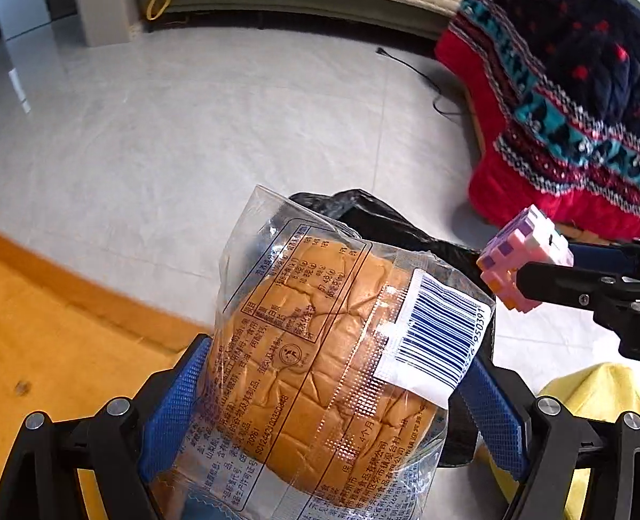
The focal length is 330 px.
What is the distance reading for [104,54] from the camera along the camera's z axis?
1178 millimetres

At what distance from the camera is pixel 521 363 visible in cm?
58.9

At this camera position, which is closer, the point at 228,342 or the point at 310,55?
the point at 228,342

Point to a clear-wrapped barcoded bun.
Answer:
(323, 345)

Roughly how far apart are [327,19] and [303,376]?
1.81 metres

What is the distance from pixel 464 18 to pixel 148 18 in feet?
4.59

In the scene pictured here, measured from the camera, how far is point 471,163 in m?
0.89

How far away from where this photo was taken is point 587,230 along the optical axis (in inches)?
25.37

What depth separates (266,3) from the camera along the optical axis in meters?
1.12

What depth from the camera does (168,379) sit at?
8.2 centimetres

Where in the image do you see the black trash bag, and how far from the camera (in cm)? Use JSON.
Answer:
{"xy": [387, 222], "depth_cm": 46.8}

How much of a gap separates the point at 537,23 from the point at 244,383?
853 millimetres

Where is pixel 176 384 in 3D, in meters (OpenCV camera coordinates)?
(-0.040, 0.034, 0.081)

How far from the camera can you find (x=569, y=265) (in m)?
0.14

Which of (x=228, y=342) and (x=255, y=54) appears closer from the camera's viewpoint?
(x=228, y=342)

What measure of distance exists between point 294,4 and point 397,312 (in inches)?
59.69

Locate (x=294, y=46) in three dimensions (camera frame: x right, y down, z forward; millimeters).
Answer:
(-118, -898, 1179)

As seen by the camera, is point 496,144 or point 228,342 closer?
point 228,342

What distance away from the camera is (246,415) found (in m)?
0.08
